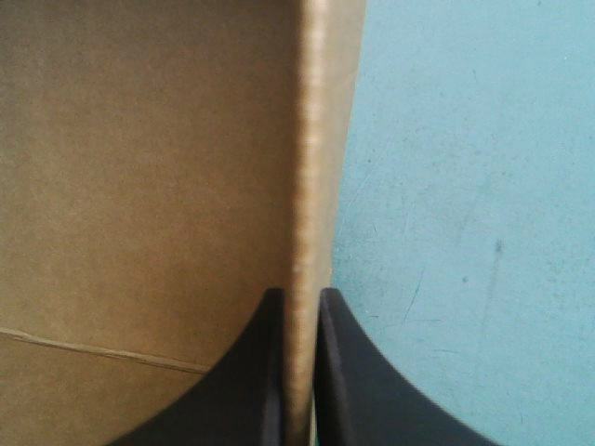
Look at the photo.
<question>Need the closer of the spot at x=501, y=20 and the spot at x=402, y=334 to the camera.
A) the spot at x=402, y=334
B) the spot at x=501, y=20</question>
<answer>A</answer>
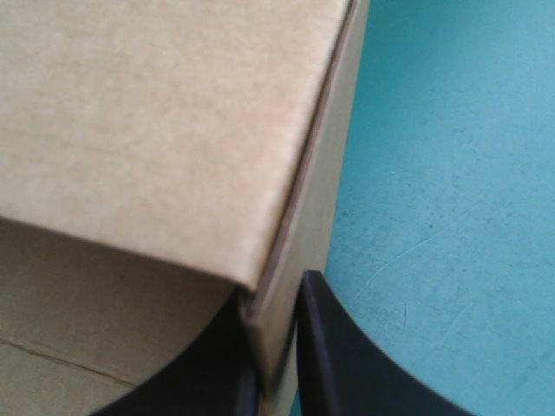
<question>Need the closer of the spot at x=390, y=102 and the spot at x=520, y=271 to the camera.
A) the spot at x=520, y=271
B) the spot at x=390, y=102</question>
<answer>A</answer>
